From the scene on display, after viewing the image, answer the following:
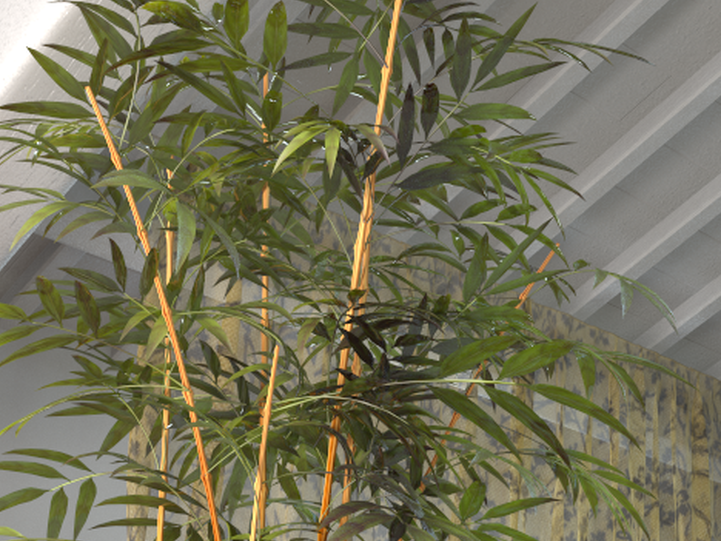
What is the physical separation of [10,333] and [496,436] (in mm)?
728

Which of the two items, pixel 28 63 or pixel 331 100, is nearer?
pixel 28 63

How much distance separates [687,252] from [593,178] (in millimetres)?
651

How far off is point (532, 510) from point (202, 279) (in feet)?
24.4

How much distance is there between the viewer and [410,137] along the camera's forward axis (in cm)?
225

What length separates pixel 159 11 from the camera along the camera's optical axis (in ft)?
6.49

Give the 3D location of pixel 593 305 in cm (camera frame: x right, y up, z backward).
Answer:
(79, -12, -471)

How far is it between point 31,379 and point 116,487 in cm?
45

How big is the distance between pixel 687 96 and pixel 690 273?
3.05ft

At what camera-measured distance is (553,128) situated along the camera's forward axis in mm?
4099

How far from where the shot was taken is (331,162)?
2.04 meters

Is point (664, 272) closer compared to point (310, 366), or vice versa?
point (664, 272)

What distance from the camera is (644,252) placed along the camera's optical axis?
456 cm

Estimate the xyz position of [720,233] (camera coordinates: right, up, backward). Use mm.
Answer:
(1197, 125, -4663)

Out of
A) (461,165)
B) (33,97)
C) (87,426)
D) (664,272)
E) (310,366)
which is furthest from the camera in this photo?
(310,366)

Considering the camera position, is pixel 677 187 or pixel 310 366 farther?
pixel 310 366

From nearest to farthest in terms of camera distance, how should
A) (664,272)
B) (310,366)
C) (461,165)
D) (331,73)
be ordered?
(461,165) → (331,73) → (664,272) → (310,366)

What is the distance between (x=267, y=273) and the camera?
222 cm

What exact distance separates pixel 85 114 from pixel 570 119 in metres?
2.05

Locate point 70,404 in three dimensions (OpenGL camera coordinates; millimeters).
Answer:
(-912, -421, -4246)

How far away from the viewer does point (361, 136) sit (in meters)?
3.94

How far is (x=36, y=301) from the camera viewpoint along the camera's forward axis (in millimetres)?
4074

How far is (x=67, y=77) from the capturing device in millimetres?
2306
